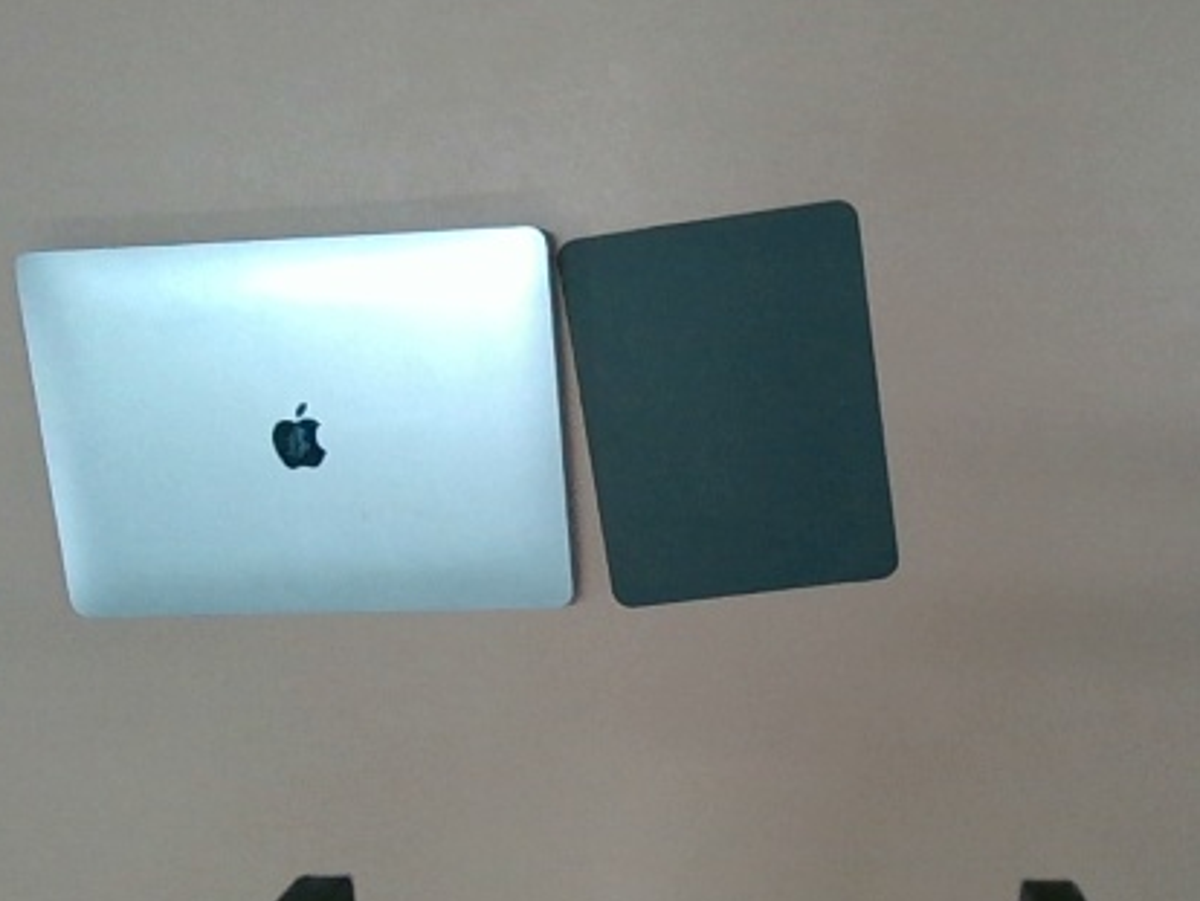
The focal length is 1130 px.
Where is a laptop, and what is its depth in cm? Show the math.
Position in the image: (294, 427)
Edge pixels: (44, 442), (562, 416)
Size in pixels = √((562 - 44)² + (442 - 416)²) = 519 px
Real size ≈ 30.7 cm
Depth = focal length · real size / size in pixels = 1130 · 30.7 / 519 = 66.8 cm
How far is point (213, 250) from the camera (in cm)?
61.5
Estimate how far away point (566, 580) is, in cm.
64.1
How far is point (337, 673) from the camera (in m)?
0.667
